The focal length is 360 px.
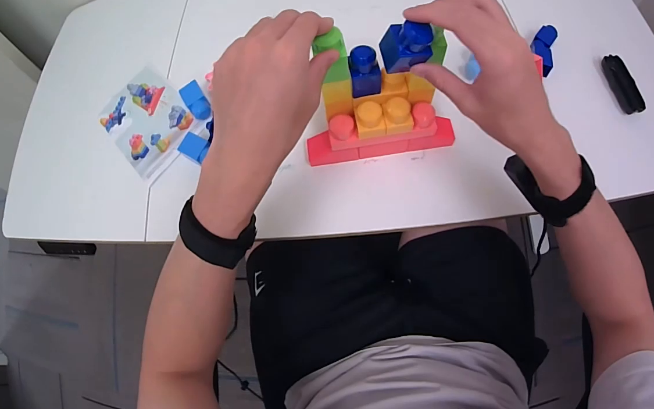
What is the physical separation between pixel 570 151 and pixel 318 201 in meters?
0.305

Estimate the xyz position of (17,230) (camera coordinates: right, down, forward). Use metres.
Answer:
(-0.620, 0.071, 0.515)

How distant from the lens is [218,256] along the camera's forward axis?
11.17 inches

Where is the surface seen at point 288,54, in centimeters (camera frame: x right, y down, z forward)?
(-2.7, -10.7, 23.8)

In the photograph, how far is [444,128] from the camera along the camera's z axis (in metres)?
0.444

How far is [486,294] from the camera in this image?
0.473 meters

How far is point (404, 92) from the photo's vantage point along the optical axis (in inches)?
14.69

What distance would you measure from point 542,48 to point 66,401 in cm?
194.6

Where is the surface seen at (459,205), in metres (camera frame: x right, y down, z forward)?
(0.181, 0.004, 0.468)

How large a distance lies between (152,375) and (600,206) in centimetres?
47.5

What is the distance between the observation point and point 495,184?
46.6 cm

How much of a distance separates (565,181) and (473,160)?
0.676 feet

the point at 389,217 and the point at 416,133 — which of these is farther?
the point at 389,217

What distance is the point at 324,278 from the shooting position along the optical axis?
0.532 m

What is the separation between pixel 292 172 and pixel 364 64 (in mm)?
179

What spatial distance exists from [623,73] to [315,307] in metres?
0.659

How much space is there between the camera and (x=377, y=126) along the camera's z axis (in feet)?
1.284

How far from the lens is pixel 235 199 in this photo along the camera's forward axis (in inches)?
10.49

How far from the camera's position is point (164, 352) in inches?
11.85
